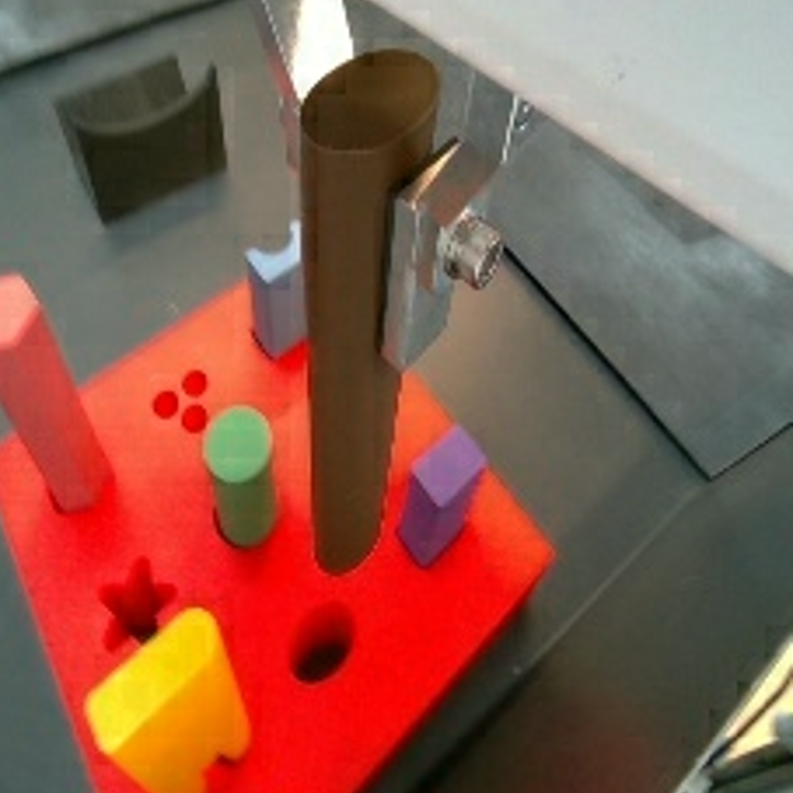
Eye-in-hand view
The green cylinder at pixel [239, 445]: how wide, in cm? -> 2.6 centimeters
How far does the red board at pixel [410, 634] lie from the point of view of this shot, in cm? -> 27.1 centimeters
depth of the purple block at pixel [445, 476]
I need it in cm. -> 25.3 centimeters
